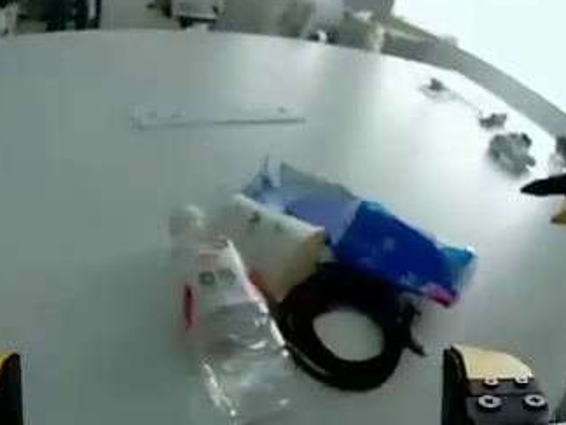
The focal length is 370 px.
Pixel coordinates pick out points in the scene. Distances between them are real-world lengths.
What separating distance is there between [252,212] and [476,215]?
0.410 m

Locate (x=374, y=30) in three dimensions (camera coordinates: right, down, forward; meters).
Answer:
(0.607, -1.106, 2.067)

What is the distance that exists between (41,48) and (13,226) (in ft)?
1.999

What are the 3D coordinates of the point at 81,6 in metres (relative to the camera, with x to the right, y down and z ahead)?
(-1.406, -1.507, 2.089)

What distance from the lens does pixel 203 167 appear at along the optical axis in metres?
0.433

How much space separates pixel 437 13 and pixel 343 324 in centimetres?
272.4

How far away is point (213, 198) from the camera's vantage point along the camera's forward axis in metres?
0.391

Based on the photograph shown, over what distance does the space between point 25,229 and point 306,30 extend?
162.6 centimetres

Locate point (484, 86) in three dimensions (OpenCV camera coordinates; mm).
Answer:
(1385, -805, 2125)

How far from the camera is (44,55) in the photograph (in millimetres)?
609

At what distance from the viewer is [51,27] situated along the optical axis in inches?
83.69

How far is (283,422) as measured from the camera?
225mm

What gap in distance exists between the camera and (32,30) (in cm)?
201.7

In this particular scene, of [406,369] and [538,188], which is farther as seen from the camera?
[538,188]

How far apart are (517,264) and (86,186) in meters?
0.575

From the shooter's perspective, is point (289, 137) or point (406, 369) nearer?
point (406, 369)

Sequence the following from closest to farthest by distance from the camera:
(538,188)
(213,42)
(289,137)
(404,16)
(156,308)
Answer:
(156,308) → (538,188) → (289,137) → (213,42) → (404,16)

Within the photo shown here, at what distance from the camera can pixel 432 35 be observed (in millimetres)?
2325

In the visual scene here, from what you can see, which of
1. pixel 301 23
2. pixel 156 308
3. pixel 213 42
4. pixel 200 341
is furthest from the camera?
pixel 301 23

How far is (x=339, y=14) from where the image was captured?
2.269m

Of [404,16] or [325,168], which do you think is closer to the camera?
[325,168]

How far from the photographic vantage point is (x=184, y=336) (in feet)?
0.834

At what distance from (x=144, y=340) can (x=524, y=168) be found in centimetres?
93.9
